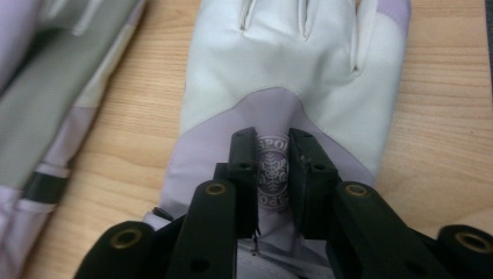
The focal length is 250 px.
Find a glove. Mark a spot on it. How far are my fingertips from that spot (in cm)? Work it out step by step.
Where the fingertips would meet: at (266, 154), depth ≈ 11.2 cm
Glove: at (294, 61), depth ≈ 9.3 cm
Forward = object depth - fingertip depth = 9.3 - 11.2 = -1.9 cm
Right of the fingertips ≈ 0.9 cm
Down from the fingertips ≈ -3.5 cm
Straight-line distance = √(forward² + right² + down²) = √((-1.9)² + 0.9² + (-3.5)²) = 4.1 cm
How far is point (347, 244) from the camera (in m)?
0.062
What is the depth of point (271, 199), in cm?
8.9
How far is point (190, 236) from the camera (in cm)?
5.4
